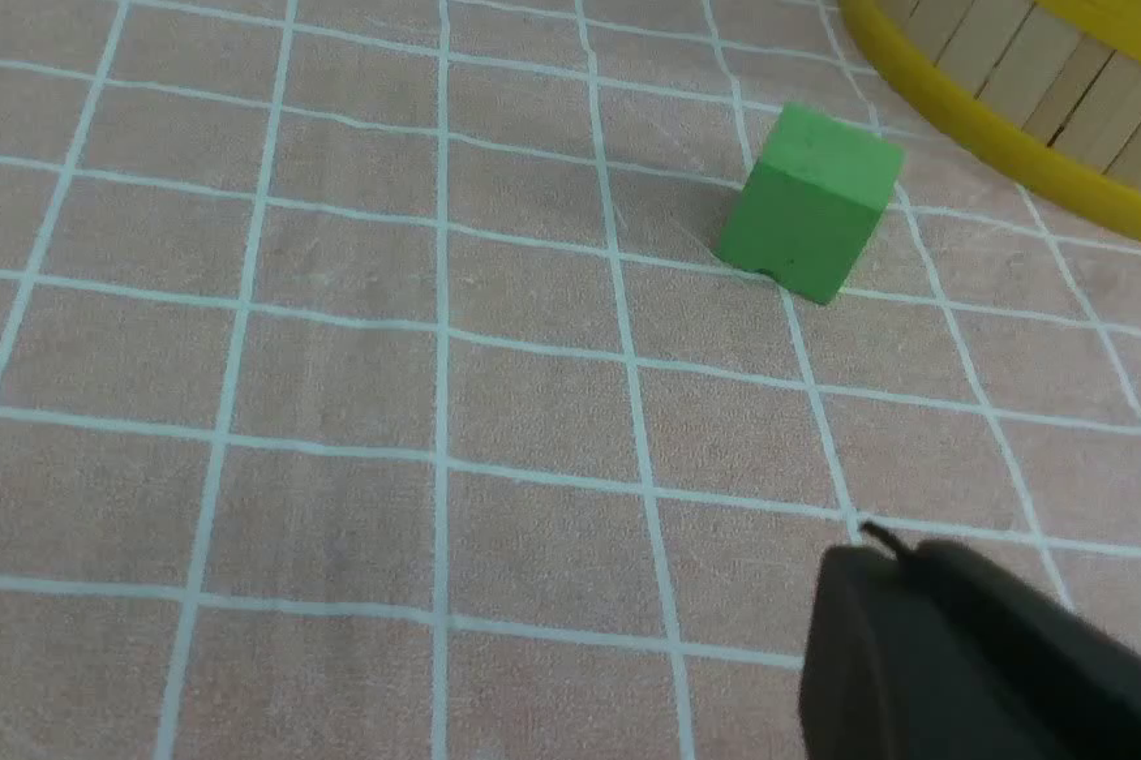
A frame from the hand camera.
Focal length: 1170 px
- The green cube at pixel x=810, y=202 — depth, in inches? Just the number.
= 12.0
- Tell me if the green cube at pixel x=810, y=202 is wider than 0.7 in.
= Yes.
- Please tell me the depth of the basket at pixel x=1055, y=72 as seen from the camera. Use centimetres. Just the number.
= 36.5
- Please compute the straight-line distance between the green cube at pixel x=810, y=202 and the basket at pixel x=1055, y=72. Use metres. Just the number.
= 0.121
